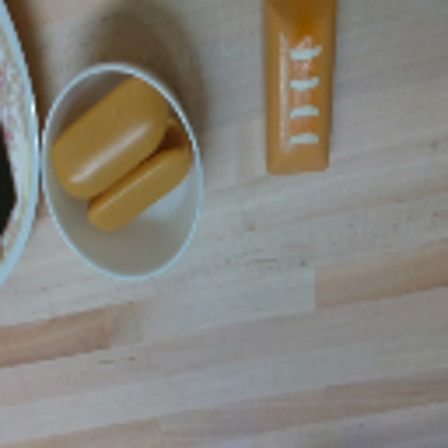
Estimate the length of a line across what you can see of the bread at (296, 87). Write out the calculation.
True size: about 4.4 cm
Opposite edges: (267, 87), (330, 87)
Size in pixels = 330 - 267 = 63 px
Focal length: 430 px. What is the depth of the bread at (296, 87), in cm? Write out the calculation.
Depth = focal length * true size / size in pixels = 430 * 4.4 / 63 = 30.0 cm
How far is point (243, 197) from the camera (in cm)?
36.2
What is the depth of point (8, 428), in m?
0.45
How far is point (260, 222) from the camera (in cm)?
37.0
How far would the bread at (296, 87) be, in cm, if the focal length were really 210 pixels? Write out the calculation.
Depth = focal length * true size / size in pixels = 210 * 4.4 / 63 = 14.7 cm
